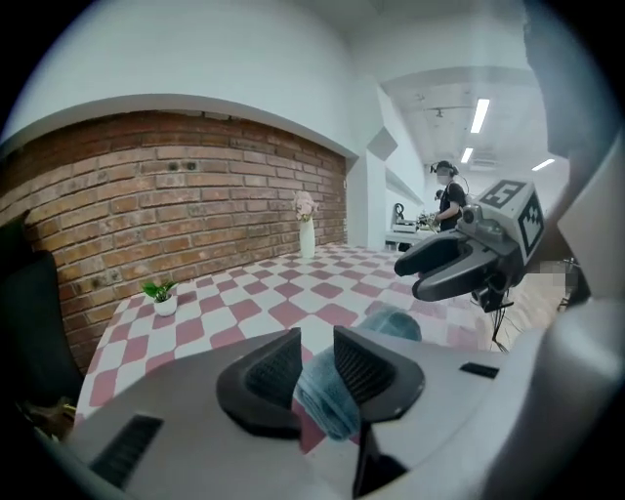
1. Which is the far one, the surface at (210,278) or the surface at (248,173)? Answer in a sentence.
Between the surface at (210,278) and the surface at (248,173), the greater distance from the camera belongs to the surface at (248,173).
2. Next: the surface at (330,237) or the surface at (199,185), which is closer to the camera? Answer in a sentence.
Out of the surface at (330,237) and the surface at (199,185), closest to the camera is the surface at (199,185).
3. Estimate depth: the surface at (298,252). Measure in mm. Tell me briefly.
The depth of the surface at (298,252) is 844 millimetres.
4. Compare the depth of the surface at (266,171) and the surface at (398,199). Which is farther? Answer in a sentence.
In this photo, of the surface at (266,171) and the surface at (398,199), the more distant one is the surface at (398,199).
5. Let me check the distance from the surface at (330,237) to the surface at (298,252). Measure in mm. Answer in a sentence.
The segment joining the surface at (330,237) and the surface at (298,252) has a length of 355 millimetres.
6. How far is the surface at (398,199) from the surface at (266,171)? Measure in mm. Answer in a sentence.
In the real scene, the surface at (398,199) and the surface at (266,171) are separated by 2439 millimetres, point to point.
